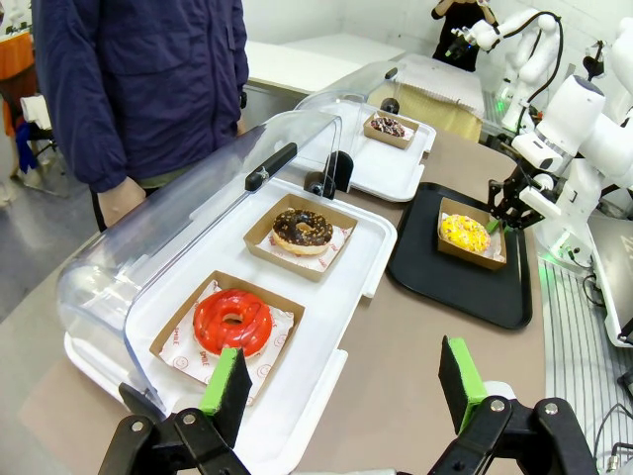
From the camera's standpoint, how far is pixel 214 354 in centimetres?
37.6

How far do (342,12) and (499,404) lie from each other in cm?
318.3

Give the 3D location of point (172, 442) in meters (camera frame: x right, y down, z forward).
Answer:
(-0.044, 0.054, 0.087)

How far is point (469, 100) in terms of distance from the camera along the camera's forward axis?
186.5 cm

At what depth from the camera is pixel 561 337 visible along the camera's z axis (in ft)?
2.28

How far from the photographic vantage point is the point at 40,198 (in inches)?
67.42

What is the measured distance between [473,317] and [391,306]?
13.4cm

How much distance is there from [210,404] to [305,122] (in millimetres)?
434

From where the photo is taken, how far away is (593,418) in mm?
535

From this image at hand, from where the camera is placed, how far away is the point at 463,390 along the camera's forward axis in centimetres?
10.8

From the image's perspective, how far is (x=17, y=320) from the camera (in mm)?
1178

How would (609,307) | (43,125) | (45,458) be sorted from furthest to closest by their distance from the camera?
(43,125) → (609,307) → (45,458)

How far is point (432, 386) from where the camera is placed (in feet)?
1.36

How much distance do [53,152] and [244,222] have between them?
2476 mm

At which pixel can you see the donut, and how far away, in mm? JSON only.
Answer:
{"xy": [464, 232], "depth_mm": 620}

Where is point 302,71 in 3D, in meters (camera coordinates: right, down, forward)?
(-0.091, -0.779, 1.372)

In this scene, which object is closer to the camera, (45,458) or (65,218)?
(45,458)

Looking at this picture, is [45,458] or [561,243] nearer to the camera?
[45,458]
